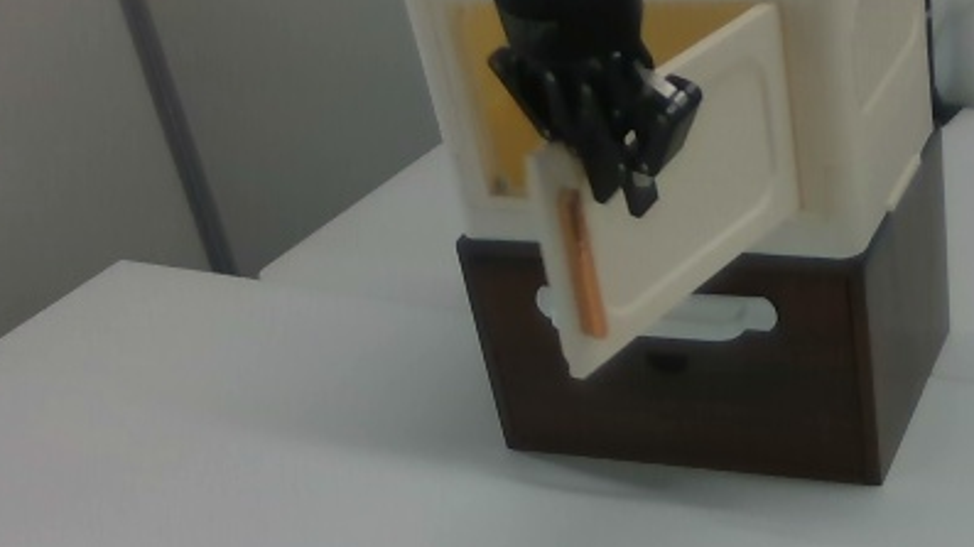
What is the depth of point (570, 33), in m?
0.748
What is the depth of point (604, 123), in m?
0.810
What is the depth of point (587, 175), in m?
0.871
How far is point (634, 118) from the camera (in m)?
0.823
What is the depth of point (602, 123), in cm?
81.1
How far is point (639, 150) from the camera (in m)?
0.831
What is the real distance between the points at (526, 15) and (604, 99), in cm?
7.1
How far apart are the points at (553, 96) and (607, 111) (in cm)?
3.7
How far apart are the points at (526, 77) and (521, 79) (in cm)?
0.4
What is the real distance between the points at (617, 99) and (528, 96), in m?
0.072
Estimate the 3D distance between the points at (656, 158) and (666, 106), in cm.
3.9
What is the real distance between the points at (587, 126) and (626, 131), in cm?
4.4
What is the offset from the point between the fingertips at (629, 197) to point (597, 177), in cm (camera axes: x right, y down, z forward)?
-1.8, -1.0, -1.3
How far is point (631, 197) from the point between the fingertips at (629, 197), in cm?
2.5
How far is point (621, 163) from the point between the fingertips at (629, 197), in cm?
5.0
